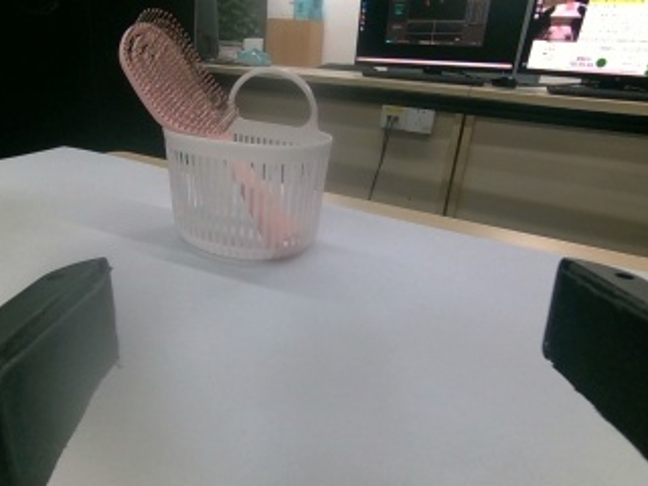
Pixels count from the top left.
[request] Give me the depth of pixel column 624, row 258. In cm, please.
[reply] 47.5 centimetres
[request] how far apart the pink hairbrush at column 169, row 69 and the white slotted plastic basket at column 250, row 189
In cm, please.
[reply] 13.2 centimetres
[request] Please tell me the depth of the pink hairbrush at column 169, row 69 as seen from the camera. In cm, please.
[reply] 35.2 centimetres
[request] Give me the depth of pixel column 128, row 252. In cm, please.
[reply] 34.5 centimetres
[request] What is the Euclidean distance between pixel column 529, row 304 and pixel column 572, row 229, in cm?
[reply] 129.1 centimetres
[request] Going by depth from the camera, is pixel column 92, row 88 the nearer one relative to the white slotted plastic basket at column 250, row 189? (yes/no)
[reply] No
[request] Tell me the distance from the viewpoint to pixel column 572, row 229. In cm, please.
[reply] 144.4 centimetres
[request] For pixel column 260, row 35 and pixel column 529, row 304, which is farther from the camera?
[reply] Pixel column 260, row 35
